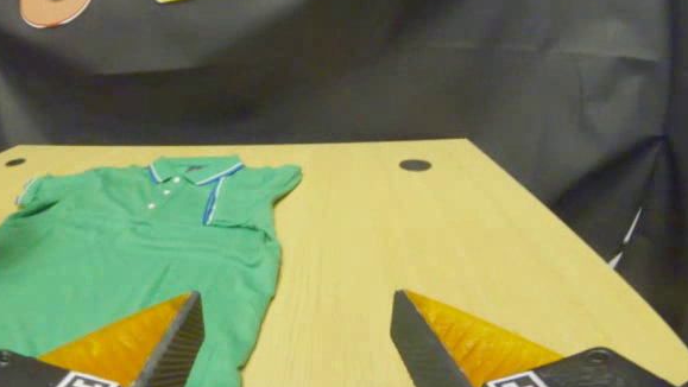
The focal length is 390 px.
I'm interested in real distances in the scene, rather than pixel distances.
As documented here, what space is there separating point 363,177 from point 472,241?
0.767 ft

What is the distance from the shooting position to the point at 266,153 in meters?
0.701

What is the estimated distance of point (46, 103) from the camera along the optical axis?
74.3 centimetres

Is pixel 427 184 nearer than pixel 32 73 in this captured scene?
Yes

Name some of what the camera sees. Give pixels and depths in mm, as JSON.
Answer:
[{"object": "shirt", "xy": [92, 253], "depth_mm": 365}]

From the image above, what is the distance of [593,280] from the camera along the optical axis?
0.311 meters

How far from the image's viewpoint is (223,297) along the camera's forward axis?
0.322 meters

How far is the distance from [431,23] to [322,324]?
0.613m

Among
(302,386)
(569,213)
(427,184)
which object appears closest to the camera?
(302,386)

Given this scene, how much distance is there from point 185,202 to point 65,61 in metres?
0.611

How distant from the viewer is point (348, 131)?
2.522 ft

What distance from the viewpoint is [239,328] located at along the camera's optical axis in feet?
0.938

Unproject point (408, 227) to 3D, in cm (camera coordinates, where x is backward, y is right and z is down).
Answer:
(-44.2, 7.5, 4.6)

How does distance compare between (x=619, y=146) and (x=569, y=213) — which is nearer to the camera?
(x=619, y=146)

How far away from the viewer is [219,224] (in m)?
0.442

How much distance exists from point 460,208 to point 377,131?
1.115ft

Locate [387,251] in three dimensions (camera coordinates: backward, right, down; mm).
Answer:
(-400, 47, 70)

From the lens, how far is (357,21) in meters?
0.649
